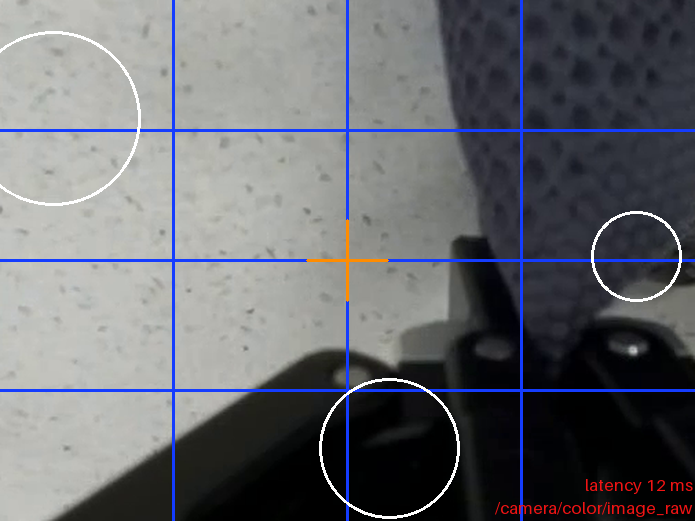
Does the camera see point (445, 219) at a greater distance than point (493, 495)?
yes
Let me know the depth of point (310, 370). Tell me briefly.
Somewhere near 123 mm.
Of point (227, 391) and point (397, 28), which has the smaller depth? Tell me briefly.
Point (397, 28), I think.
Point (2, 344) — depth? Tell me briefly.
285 mm.
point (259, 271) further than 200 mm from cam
yes
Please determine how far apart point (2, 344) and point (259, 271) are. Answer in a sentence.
It comes to 80 mm.
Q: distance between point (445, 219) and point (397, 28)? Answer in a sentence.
It's about 53 mm.
